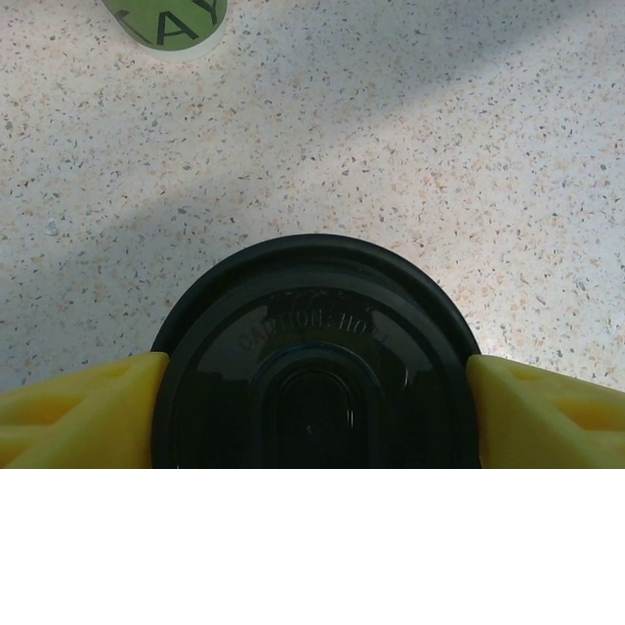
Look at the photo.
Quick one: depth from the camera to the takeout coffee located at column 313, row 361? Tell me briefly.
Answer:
Roughly 8.5 cm from the viewpoint.
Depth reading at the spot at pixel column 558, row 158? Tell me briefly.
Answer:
That's 23.2 cm.
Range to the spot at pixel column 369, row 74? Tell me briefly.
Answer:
It's about 24.0 cm away.
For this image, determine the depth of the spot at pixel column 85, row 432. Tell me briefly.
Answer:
Looks like 6.2 cm.
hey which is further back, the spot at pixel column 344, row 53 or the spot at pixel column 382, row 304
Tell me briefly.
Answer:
The spot at pixel column 344, row 53 is deeper.
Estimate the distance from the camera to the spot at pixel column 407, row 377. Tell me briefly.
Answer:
8.5 cm from the camera.
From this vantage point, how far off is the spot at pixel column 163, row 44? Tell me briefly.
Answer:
That's 21.7 cm.
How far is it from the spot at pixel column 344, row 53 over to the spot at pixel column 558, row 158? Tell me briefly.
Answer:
About 14.9 cm, straight-line.
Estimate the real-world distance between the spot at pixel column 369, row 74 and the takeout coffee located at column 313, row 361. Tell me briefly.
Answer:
approx 20.6 cm
